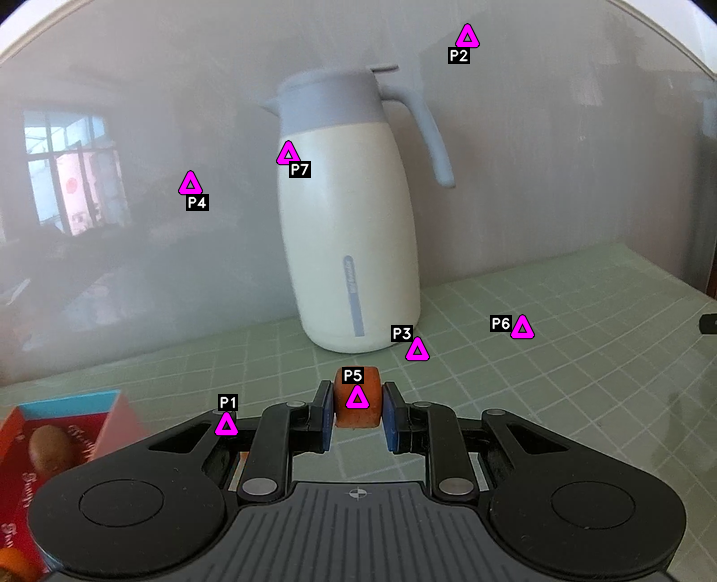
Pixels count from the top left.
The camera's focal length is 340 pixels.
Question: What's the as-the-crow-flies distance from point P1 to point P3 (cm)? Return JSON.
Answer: {"result_cm": 24.9}

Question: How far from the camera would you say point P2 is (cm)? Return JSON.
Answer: {"result_cm": 30.9}

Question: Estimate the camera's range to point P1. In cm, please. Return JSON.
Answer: {"result_cm": 8.4}

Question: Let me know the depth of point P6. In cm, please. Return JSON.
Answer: {"result_cm": 31.7}

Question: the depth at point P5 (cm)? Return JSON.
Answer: {"result_cm": 12.2}

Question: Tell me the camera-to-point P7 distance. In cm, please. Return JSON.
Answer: {"result_cm": 25.7}

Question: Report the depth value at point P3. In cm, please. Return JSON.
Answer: {"result_cm": 31.5}

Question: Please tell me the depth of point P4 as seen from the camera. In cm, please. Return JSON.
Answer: {"result_cm": 33.2}

